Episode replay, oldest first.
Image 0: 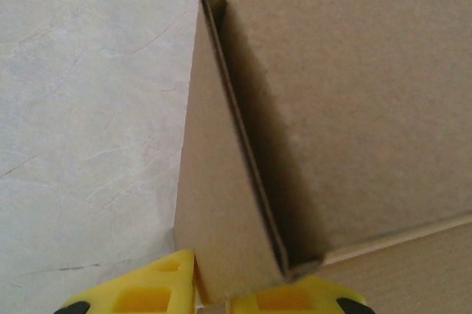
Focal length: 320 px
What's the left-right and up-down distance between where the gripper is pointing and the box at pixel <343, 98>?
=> right 0.6 in / up 2.4 in
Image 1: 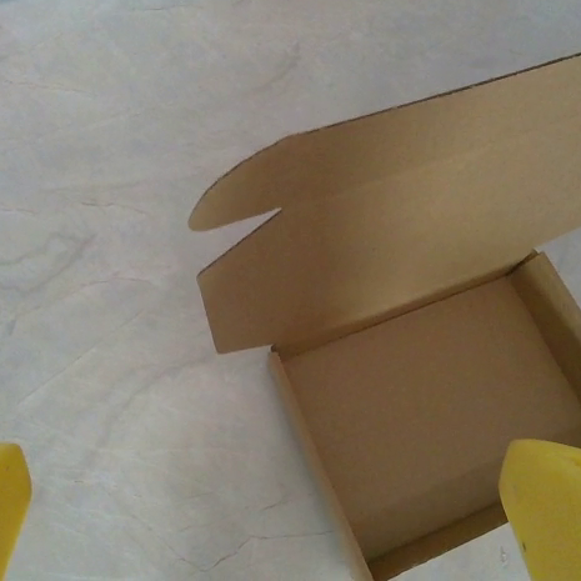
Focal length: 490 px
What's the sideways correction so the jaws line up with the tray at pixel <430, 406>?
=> right 4.6 in
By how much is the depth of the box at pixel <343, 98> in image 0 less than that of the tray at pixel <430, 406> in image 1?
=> 11.7 in
